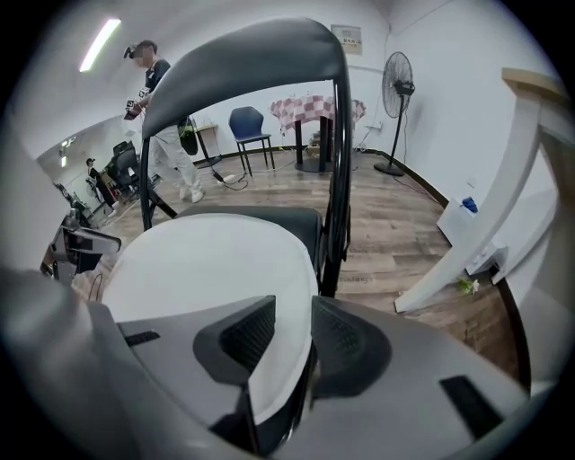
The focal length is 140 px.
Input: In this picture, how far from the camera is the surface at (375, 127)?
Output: 1.708 m
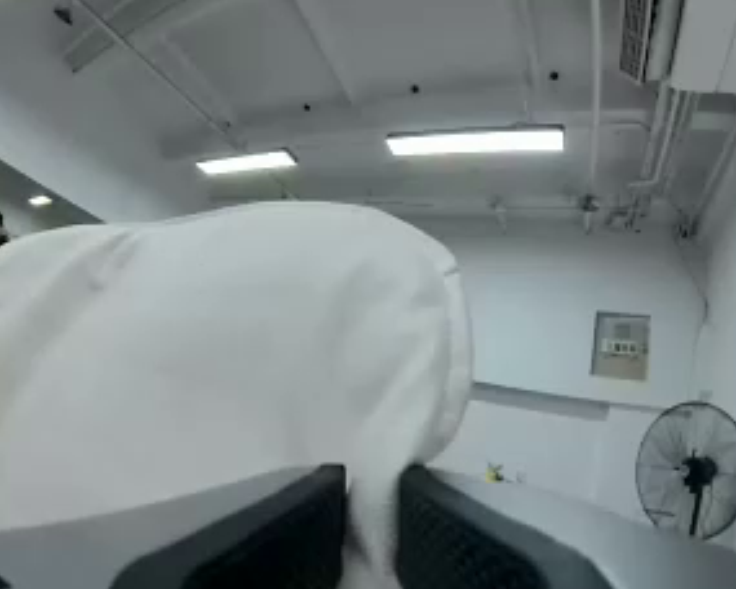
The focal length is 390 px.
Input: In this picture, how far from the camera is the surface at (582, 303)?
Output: 3.087 m
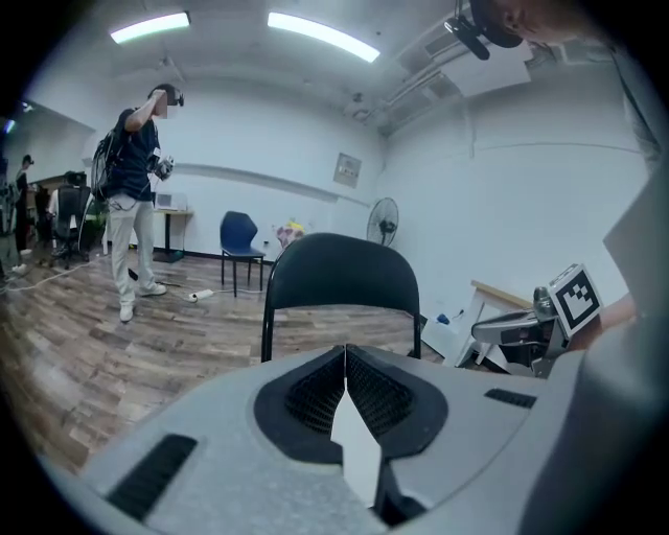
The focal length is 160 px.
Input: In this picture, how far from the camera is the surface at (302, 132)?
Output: 2.053 m
